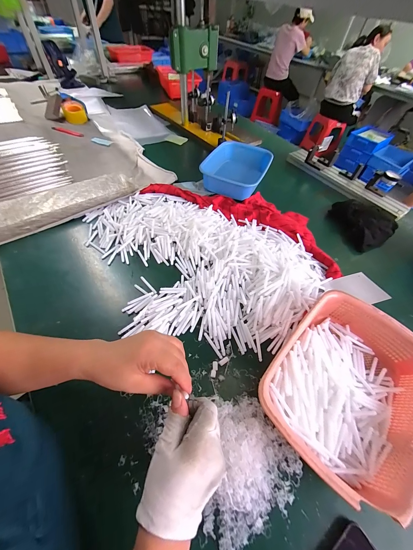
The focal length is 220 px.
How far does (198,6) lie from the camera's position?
0.795 m

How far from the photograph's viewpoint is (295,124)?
224.0 centimetres

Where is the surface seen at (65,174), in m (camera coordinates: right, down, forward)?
(-0.426, -0.304, 0.651)

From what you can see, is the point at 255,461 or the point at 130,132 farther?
the point at 130,132

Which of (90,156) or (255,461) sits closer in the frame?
(255,461)

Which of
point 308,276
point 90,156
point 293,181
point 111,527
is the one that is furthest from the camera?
point 293,181

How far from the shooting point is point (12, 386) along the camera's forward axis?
274 mm

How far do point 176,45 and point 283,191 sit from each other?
655 millimetres

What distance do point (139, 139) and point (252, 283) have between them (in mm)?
847

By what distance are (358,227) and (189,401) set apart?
2.187 ft

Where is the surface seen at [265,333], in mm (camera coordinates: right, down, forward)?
(122, 120, 445)

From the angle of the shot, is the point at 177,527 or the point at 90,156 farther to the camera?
the point at 90,156

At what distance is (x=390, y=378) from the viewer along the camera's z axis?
39.8cm

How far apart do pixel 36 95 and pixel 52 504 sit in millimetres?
1553

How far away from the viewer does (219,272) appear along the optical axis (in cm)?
52.0

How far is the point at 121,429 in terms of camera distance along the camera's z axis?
335 millimetres

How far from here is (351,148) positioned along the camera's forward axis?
2035mm

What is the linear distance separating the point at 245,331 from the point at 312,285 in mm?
199

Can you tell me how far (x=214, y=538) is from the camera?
27.2 cm

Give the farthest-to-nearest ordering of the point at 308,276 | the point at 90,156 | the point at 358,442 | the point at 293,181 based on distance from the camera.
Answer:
the point at 293,181 → the point at 90,156 → the point at 308,276 → the point at 358,442

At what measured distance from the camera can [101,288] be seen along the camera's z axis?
483mm

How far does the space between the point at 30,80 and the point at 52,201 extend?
115.2cm

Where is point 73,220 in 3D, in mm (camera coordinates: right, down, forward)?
(-368, -150, 597)
